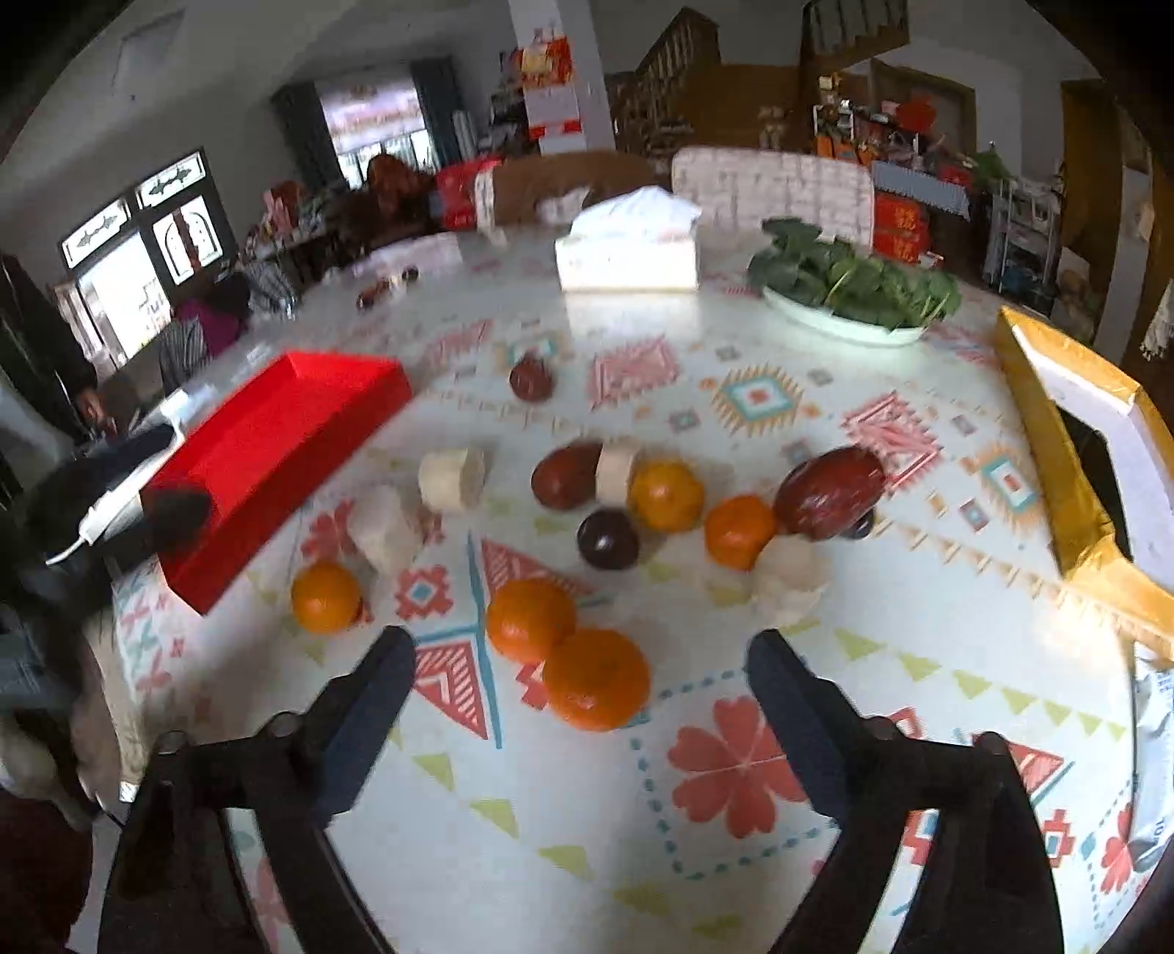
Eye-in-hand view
Question: If the pale chunk slid sideways at a constant speed, which way, left or right, would get it out of the photo later?
Answer: Right.

Question: Scanning the photo from the right edge inward, does the dark plum show up earlier than the big dark red fruit seen at (829,492)?
Answer: No.

Question: If I crop a thin strip at a time from the right side, which of the pale chunk or the dark plum stays in the picture longer?
Answer: The pale chunk.

Question: Imagine wiping the image blank with a sideways stroke beginning at the right border. Does the big dark red fruit seen at (829,492) vanish ahead of the centre point?
Answer: Yes.

